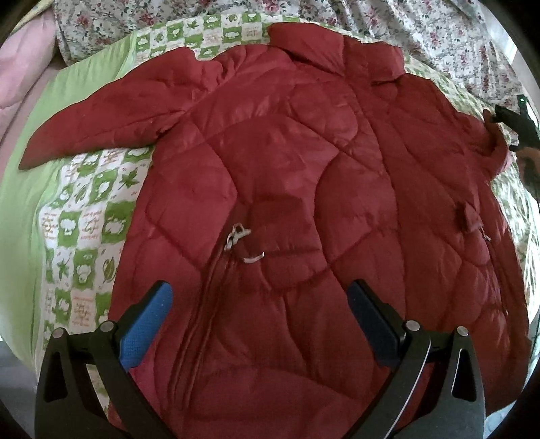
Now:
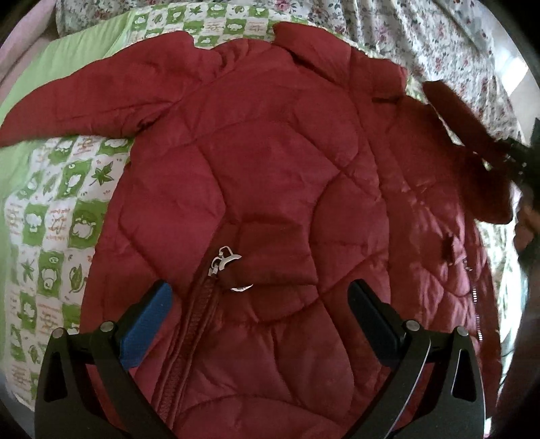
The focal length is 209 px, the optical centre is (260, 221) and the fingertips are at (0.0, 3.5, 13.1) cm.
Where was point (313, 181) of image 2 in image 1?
[314, 162]
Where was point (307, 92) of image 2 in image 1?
[304, 85]
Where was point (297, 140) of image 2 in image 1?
[296, 128]
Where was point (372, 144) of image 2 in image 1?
[373, 124]
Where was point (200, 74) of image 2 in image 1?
[205, 83]
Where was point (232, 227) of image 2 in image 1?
[243, 207]
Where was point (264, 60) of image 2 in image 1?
[262, 62]
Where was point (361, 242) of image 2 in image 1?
[367, 214]
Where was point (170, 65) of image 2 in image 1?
[178, 79]
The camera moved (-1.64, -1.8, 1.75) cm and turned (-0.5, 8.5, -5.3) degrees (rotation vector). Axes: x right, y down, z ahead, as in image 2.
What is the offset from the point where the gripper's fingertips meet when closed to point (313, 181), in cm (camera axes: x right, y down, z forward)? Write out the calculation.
In image 1: (314, 162)
Lens distortion: small
Corrected for the turn = (314, 162) rotated by (0.5, -8.5, 5.3) degrees = (287, 165)
Disparity in x = 287 - 313 = -26 px
Pixels from centre = 287 - 260 = 27 px
Depth = (focal length × move right - pixels from centre × move ahead) / disparity = (209 × (-1.64) - 27 × 1.75) / (-26) = (-342.76 - 47.25) / (-26) = -390.01 / (-26) = 15.0 cm
Right of the camera ≈ 4.0 cm
Down from the camera ≈ -3.0 cm
Offset = (right, down, depth) - fingertips = (4.0, -3.0, 15.0) - (0.0, 3.5, 13.1) = (4.0, -6.5, 1.9) cm
Between the fingers? no
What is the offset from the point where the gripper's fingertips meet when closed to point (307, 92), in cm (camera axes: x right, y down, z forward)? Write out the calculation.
In image 1: (304, 85)
Lens distortion: too large to triangulate
Depth by eye ≈ 20.5 cm
Right of the camera ≈ 5.4 cm
Down from the camera ≈ -15.0 cm
Offset = (right, down, depth) - fingertips = (5.4, -15.0, 20.5) - (0.0, 3.5, 13.1) = (5.4, -18.5, 7.4) cm
Between the fingers? no
